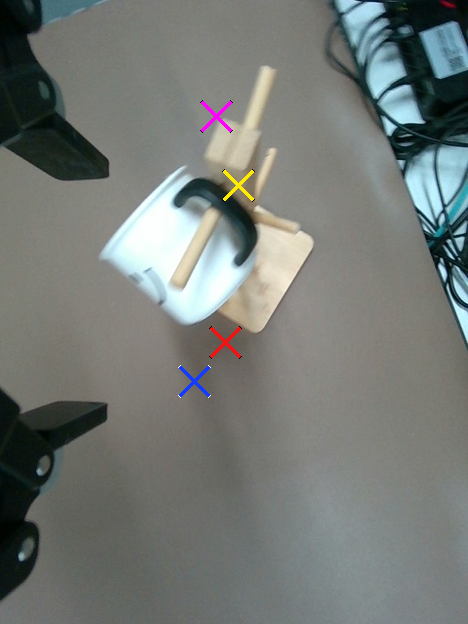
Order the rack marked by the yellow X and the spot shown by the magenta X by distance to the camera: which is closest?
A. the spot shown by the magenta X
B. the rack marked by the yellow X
B. the rack marked by the yellow X
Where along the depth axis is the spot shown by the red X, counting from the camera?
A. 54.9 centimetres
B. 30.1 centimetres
A. 54.9 centimetres
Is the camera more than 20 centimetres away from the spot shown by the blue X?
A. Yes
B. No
A. Yes
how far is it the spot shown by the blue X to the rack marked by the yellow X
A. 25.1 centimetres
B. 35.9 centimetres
B. 35.9 centimetres
